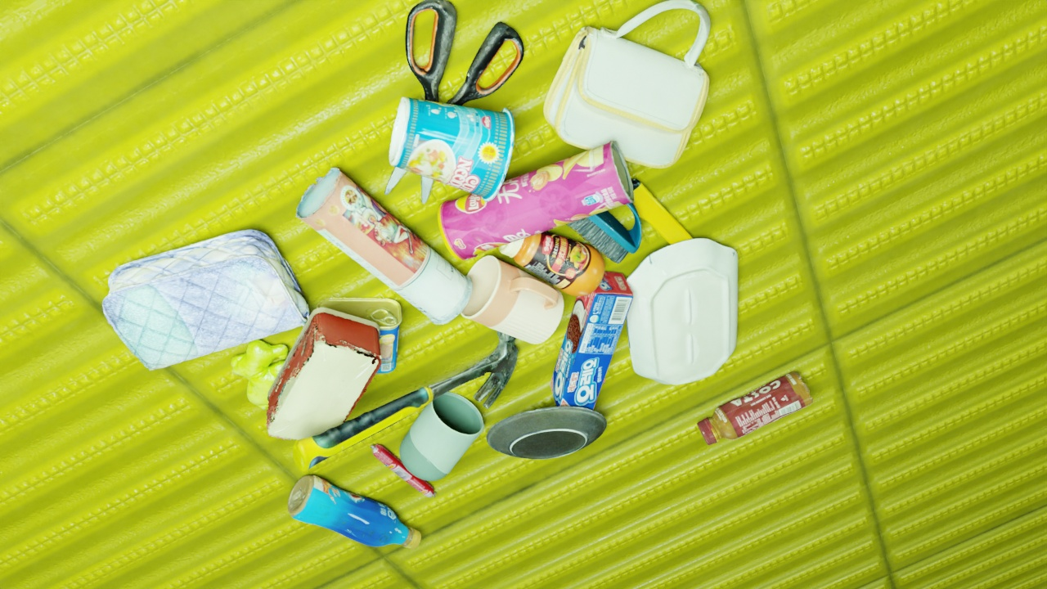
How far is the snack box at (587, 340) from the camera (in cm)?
102.0
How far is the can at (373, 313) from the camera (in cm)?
93.4
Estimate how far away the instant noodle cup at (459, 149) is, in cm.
77.2
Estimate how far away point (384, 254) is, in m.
0.825
